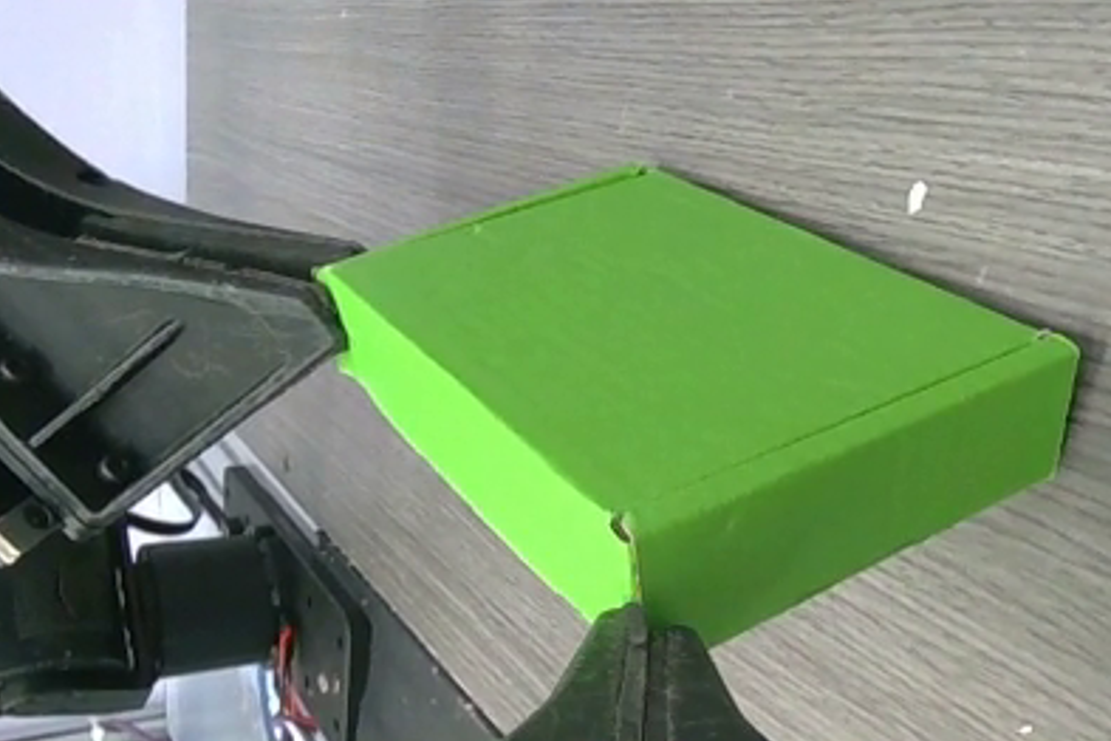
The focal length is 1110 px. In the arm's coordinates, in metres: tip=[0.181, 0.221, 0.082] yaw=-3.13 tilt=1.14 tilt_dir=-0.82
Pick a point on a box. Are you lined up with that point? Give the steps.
Box: pixel (699, 408)
Going straight down, the gripper lands at: (768, 618)
Offset right in the picture ≈ -0.010 m
Offset up in the picture ≈ 0.030 m
Picture right, in the arm's axes = (cos(yaw), sin(yaw)) = (cos(-3.13), sin(-3.13)) = (-1.000, -0.012)
Picture up, in the arm's axes = (-sin(yaw), cos(yaw)) = (0.012, -1.000)
Move = offset right × picture right + offset up × picture up = -0.010 × (-1.000, -0.012) + 0.030 × (0.012, -1.000) = (0.010, -0.030) m
Target = tip + move = (0.181, 0.221) + (0.010, -0.030) = (0.191, 0.191) m
Length of the move = √(0.010² + (-0.030)²) = 0.032 m
Lined up (within 0.02 m)? 0.032 ≥ 0.02, so no
